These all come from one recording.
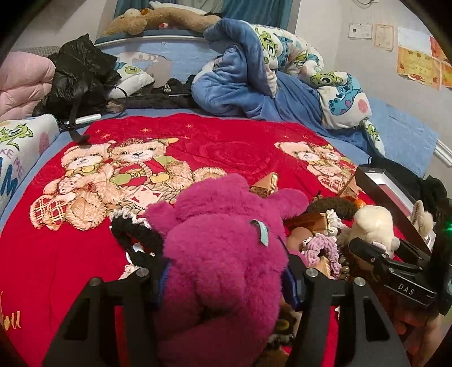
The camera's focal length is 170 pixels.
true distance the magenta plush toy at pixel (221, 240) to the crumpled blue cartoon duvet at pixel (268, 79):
84.0 centimetres
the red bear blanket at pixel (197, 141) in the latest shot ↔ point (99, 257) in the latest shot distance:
35.6 centimetres
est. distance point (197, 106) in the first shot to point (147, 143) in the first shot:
52.6 centimetres
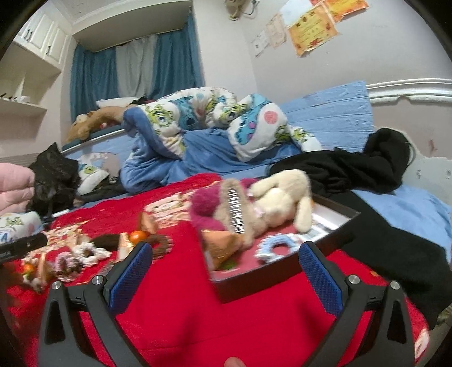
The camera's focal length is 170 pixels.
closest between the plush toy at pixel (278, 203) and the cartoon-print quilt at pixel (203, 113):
the plush toy
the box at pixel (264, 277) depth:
16.1 centimetres
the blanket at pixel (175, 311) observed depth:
15.3 centimetres
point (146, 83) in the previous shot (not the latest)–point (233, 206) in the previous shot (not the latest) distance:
113.8 centimetres
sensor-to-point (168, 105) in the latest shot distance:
94.0 centimetres
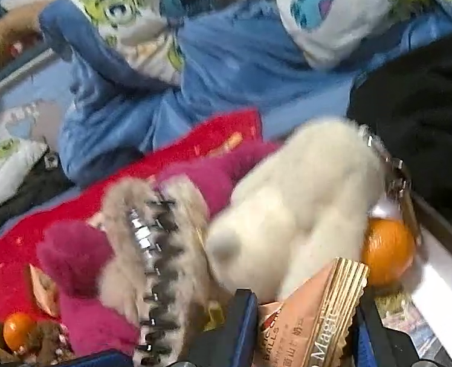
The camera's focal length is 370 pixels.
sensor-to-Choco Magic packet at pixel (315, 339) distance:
9.4 centimetres
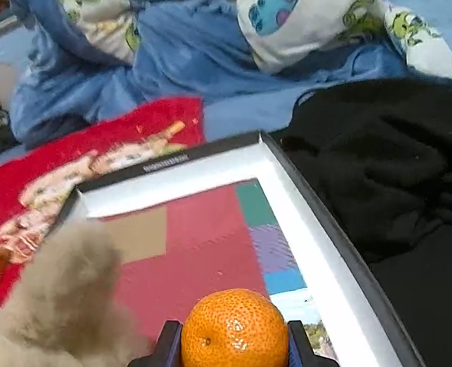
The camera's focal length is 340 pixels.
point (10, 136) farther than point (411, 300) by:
76.1 centimetres
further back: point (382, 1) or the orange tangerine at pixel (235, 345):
point (382, 1)
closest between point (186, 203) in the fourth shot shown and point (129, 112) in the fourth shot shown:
point (186, 203) in the fourth shot shown
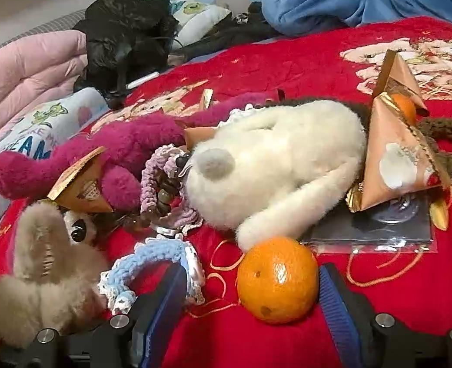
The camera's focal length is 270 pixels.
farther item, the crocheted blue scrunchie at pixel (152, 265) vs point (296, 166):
the crocheted blue scrunchie at pixel (152, 265)
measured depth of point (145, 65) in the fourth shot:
81.6 centimetres
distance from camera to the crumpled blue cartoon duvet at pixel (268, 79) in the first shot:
67.5 centimetres
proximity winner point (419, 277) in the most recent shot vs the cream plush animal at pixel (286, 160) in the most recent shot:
point (419, 277) in the most recent shot
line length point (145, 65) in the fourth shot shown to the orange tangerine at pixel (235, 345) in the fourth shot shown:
83.6 centimetres
